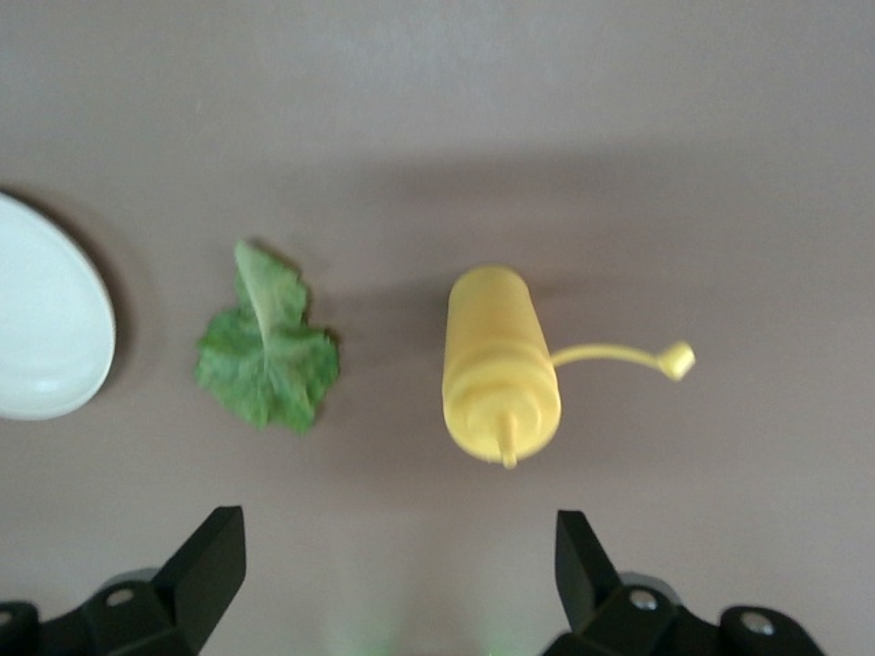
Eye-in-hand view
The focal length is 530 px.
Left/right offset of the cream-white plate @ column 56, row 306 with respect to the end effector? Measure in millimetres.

left: 307 millimetres

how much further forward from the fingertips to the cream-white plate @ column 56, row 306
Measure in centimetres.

28.4 centimetres

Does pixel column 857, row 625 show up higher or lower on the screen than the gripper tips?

lower

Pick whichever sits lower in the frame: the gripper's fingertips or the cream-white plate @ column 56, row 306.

the gripper's fingertips

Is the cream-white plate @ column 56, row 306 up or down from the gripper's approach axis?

up

